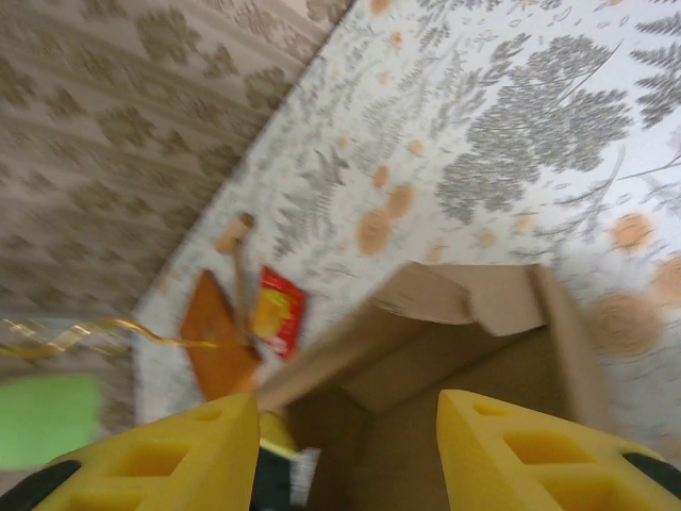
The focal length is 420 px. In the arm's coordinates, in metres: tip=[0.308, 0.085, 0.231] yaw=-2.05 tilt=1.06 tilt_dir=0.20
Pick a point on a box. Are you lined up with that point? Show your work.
Box: at (375, 350)
Going straight down, the gripper lands at: (633, 391)
Error right in the image ≈ -0.120 m
Error up in the image ≈ 0.028 m
Image right, in the arm's axes = (cos(yaw), sin(yaw)) = (cos(-2.05), sin(-2.05)) = (-0.461, -0.887)
Image up, in the arm's axes = (-sin(yaw), cos(yaw)) = (0.887, -0.461)
Move = error right × image right + error up × image up = -0.120 × (-0.461, -0.887) + 0.028 × (0.887, -0.461) = (0.080, 0.094) m
Goal = tip + move = (0.308, 0.085) + (0.080, 0.094) = (0.388, 0.179) m
Distance to move = √(0.080² + 0.094²) = 0.123 m
Lined up (within 0.02 m)? 0.123 ≥ 0.02, so no
